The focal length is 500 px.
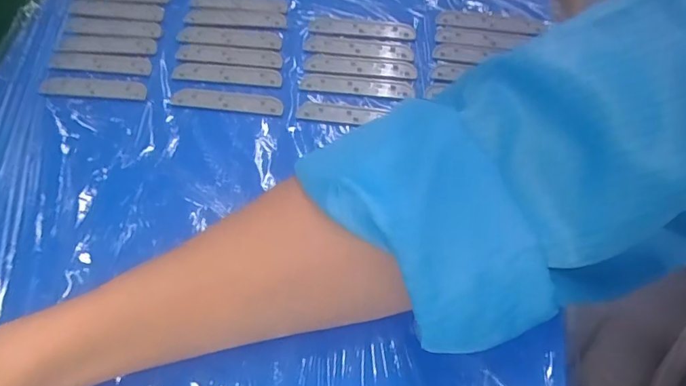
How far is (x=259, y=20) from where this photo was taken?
38.0 cm

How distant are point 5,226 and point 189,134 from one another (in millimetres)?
120

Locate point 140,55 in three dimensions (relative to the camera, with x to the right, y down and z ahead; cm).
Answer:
(-14.9, -10.1, 37.2)

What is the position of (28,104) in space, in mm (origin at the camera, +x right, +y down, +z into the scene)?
(-219, -62, 355)

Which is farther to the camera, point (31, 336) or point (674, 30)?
point (31, 336)

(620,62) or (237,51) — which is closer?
(620,62)

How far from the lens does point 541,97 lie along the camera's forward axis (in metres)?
0.214

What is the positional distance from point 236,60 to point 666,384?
1.330 feet

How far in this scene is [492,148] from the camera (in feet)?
0.712

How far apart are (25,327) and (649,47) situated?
0.283m

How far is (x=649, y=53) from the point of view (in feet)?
0.637

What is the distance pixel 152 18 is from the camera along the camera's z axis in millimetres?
389

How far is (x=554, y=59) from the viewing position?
21.0 centimetres

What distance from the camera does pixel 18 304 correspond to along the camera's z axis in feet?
0.930

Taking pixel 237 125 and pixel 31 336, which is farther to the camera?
pixel 237 125

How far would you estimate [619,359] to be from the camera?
0.403 metres

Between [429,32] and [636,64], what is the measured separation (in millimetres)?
183

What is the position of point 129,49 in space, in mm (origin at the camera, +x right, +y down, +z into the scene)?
(-159, -107, 378)

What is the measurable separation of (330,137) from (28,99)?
0.713 ft

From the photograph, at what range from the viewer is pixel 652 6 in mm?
196

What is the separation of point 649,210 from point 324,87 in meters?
0.218

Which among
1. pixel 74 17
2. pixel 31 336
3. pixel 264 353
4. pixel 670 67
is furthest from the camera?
pixel 74 17

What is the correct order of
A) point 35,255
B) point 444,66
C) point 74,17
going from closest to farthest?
point 35,255 → point 444,66 → point 74,17
